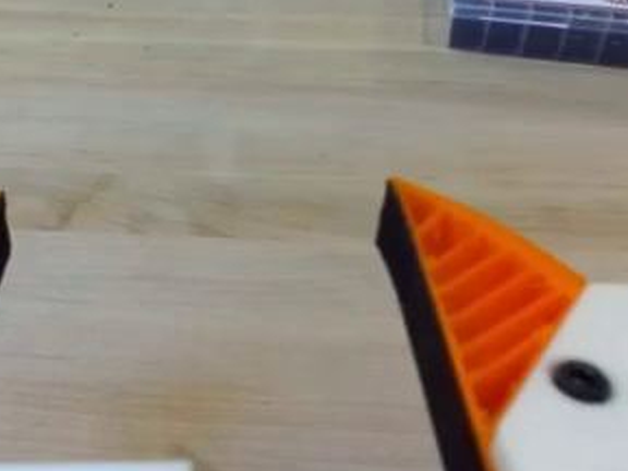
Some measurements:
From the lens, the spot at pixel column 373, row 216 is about 42.3 centimeters away.
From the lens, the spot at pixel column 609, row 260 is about 41.9 centimeters away.
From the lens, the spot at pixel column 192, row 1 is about 56.9 centimeters away.
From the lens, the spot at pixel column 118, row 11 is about 55.1 centimeters away.
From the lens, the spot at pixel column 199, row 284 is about 37.7 centimeters away.
